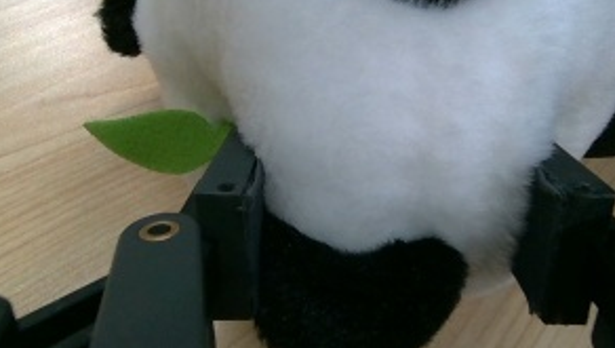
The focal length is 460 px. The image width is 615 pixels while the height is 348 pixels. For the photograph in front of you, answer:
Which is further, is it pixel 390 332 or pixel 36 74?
pixel 36 74

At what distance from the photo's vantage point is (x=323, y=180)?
7.6 centimetres

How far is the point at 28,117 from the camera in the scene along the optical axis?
0.529 feet

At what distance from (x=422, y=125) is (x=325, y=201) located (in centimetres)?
2.1

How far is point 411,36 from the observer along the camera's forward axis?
0.215 ft

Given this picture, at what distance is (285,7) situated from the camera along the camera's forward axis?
0.222 feet

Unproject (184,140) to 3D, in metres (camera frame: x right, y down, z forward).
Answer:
(-0.029, -0.008, 0.109)

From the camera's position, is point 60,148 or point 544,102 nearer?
point 544,102

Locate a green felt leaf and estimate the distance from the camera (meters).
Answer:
(165,138), 0.110 meters

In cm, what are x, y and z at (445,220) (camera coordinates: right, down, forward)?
(2.4, 0.8, 7.7)

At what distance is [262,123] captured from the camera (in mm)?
78

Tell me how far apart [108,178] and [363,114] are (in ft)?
0.36

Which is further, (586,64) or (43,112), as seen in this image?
(43,112)

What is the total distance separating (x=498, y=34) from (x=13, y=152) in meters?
0.15

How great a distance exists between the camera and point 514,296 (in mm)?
149

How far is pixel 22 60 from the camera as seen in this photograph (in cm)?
17.4

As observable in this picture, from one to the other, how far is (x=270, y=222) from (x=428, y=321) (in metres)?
0.03

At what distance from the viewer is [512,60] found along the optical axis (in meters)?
0.07
